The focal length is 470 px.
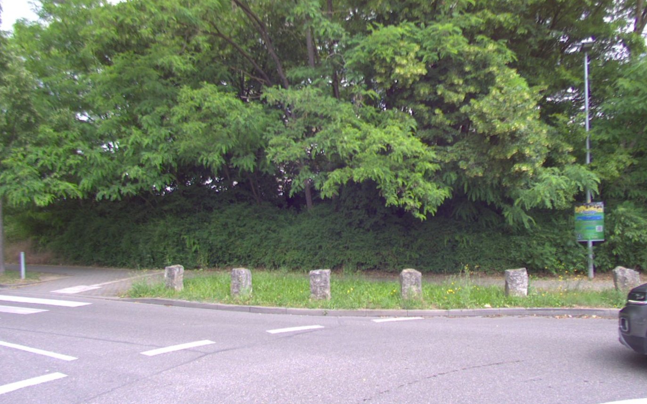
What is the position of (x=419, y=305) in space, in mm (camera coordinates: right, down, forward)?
(1865, 1956, 9035)

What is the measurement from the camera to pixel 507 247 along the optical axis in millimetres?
12613

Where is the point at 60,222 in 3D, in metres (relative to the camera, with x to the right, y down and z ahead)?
(-10.38, 0.79, 18.75)

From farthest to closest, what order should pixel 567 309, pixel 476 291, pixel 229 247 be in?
pixel 229 247 → pixel 476 291 → pixel 567 309

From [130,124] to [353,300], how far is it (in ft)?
34.1

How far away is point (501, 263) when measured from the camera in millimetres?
12699

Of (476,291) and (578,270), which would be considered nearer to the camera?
(476,291)

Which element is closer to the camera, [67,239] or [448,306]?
[448,306]

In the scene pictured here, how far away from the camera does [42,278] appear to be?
1448 centimetres

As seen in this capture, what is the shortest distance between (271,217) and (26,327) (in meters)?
8.50

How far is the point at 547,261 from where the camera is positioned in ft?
39.4

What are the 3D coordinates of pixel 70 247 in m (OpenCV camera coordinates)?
(-9.63, 1.71, 18.04)

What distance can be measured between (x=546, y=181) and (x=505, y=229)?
2231 mm

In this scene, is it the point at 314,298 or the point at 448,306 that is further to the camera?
the point at 314,298

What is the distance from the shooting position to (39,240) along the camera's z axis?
1921 centimetres

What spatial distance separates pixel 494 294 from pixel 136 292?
7893 mm

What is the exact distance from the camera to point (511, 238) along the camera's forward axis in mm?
12756

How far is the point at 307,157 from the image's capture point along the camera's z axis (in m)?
12.1

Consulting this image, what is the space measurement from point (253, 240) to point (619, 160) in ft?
34.3

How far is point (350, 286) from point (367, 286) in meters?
0.39

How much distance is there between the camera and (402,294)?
9.38 m

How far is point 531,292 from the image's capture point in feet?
31.2

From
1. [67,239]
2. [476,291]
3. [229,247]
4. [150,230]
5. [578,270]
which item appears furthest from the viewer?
[67,239]
